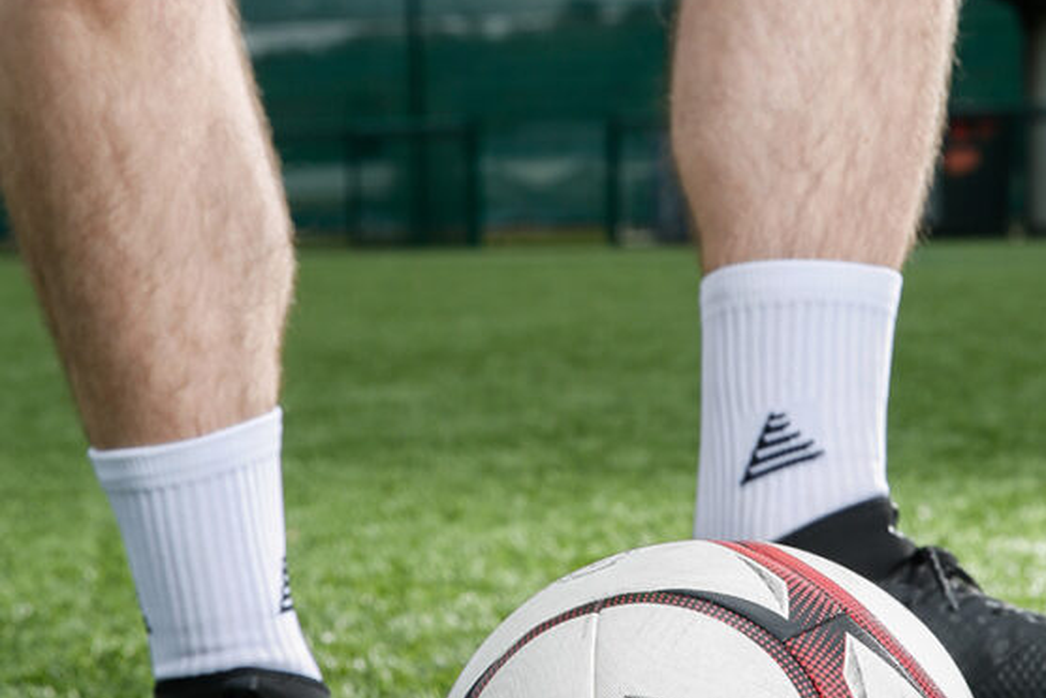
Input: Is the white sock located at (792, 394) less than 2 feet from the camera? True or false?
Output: false
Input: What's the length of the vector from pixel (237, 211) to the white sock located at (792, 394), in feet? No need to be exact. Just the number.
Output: 1
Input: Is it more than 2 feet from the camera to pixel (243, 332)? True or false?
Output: true
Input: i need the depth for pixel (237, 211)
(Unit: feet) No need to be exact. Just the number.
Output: 4
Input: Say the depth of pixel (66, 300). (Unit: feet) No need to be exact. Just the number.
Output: 4
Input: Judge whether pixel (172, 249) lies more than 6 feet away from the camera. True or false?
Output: false
